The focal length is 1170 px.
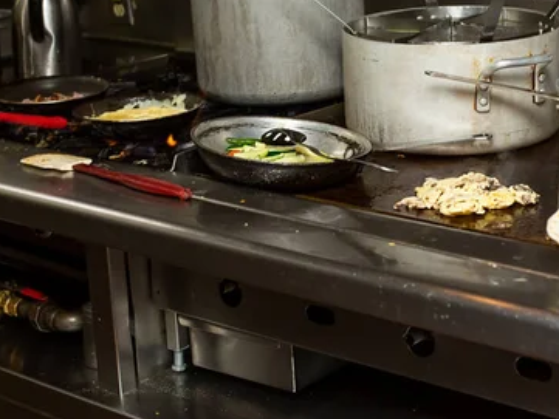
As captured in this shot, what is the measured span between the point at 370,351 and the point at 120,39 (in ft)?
5.54

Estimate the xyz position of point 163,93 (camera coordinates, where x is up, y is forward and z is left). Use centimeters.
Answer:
(24, 240, 24)

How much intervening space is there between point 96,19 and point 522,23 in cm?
141

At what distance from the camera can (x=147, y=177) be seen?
191 centimetres

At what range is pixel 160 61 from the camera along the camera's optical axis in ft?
9.30

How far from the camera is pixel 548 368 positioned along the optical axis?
1.45 meters

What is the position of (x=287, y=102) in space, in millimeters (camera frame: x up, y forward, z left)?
(206, 2246, -15)

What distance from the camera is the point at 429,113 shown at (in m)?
1.89

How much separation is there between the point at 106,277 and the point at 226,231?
0.31 m

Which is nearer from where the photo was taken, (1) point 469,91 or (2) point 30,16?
(1) point 469,91

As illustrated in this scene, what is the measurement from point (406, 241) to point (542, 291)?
0.78 ft

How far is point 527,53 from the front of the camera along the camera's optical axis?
1868 mm

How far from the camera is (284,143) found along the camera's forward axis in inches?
77.4

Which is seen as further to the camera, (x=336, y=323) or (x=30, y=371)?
(x=30, y=371)

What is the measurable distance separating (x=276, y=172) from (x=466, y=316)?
513 mm

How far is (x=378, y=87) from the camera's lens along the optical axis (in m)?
1.92

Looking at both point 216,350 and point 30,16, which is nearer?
point 216,350

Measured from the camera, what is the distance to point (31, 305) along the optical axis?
215 centimetres

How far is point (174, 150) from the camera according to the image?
207 cm

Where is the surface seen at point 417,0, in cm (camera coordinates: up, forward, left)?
(44, 245, -29)

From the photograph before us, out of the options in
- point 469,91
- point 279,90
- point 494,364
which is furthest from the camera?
point 279,90

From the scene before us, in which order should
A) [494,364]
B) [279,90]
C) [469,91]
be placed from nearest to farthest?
[494,364] < [469,91] < [279,90]

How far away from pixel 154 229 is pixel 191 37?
1265 mm
